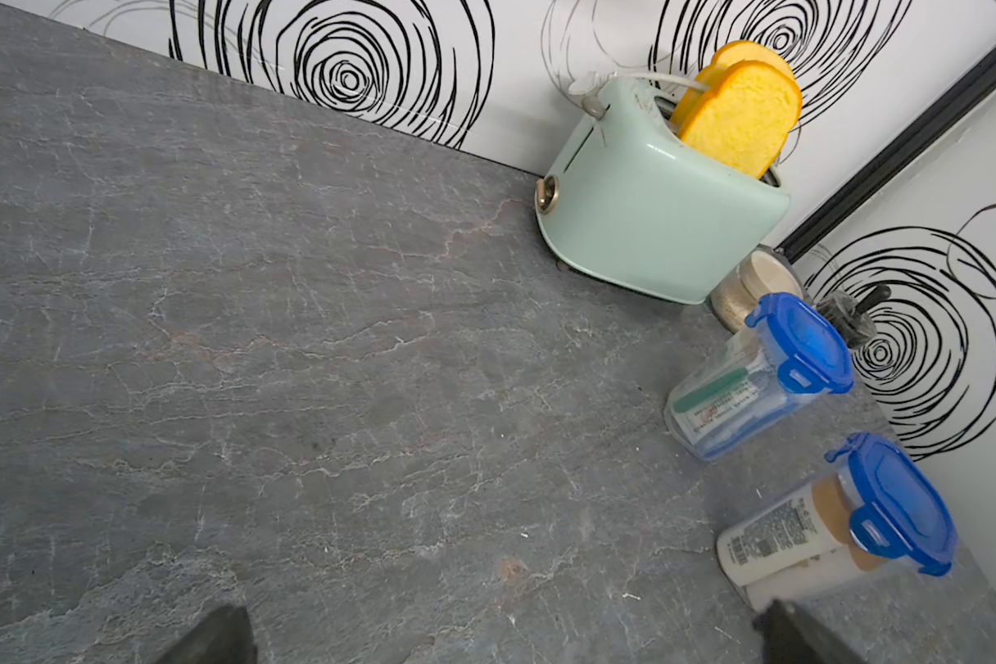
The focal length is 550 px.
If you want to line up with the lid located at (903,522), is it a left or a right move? right
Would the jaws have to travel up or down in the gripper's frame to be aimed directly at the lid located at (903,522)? down
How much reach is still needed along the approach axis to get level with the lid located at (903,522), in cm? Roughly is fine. 19
